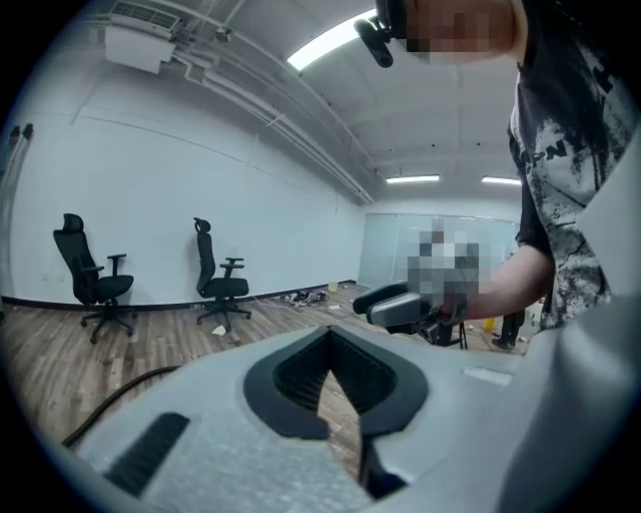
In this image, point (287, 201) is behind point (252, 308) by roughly 2.0 feet.
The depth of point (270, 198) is 7.9 feet.
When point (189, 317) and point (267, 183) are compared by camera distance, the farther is point (267, 183).
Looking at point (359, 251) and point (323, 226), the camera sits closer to point (323, 226).
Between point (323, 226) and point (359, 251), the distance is 6.3 feet.
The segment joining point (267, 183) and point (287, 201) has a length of 1.7 feet.
